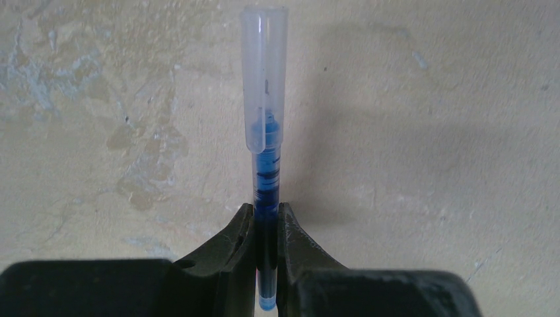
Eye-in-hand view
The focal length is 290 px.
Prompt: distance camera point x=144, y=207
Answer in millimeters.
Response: 169 mm.

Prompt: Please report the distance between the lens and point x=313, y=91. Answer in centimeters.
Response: 13.5 cm.

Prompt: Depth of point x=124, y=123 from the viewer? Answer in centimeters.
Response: 15.5 cm.

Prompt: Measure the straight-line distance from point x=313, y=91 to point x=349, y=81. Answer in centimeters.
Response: 1.7 cm.

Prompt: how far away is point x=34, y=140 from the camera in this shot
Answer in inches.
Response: 6.6 in.

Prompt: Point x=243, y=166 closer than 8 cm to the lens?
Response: No.

